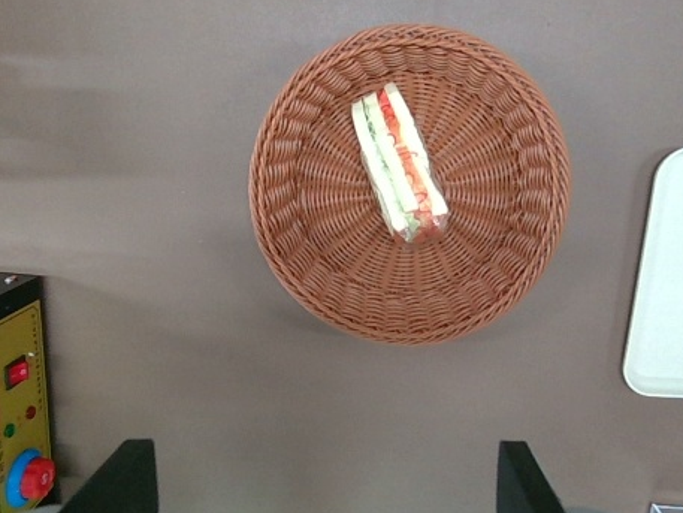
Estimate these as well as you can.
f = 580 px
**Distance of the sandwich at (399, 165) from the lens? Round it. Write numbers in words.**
Forty-eight centimetres

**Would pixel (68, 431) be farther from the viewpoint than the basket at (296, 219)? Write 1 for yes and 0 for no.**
1

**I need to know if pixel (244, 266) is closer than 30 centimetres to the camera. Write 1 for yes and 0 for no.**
0

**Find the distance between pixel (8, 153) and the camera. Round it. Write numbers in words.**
Sixty-one centimetres

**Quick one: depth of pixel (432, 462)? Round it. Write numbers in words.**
Sixty-five centimetres

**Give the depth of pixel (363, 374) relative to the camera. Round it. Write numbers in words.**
Sixty-three centimetres

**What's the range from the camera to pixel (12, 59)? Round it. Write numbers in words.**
Fifty-nine centimetres

